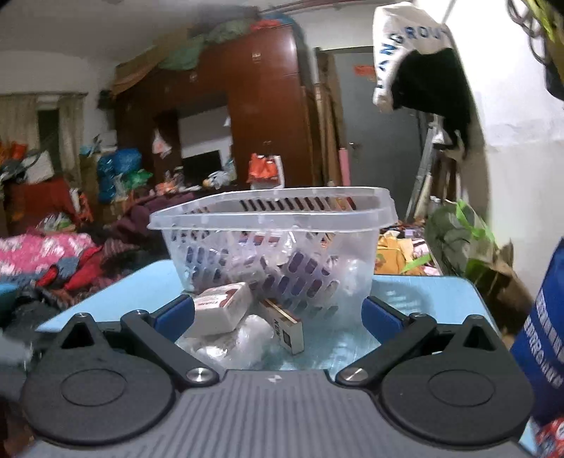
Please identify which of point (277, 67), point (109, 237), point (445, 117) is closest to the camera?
point (445, 117)

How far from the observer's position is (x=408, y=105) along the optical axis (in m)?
1.003

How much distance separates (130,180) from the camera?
282.0 cm

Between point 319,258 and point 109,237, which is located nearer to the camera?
point 319,258

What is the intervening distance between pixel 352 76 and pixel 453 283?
2.637 meters

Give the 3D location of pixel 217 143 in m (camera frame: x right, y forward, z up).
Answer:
(-0.790, 3.120, 1.160)

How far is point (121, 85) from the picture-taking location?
2.810 metres

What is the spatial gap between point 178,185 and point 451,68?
3118 millimetres

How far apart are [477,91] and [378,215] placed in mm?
1139

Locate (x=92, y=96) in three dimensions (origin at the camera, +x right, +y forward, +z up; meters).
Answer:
(-2.866, 2.817, 2.129)

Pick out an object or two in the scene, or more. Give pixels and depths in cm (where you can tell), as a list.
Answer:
- clear perforated plastic basket [197, 215]
- blue packet [543, 338]
- clear plastic bag [232, 338]
- dark label [286, 324]: 23.5 cm
- wardrobe [268, 116]: 237.0 cm

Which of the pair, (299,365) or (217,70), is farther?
(217,70)

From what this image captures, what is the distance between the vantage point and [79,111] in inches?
105.56

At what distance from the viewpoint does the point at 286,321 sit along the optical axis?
0.781ft

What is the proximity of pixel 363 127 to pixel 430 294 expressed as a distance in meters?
2.498

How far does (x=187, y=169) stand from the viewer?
3.168 m

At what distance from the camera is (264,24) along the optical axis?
2.054 meters

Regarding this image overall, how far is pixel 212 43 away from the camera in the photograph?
2.280m
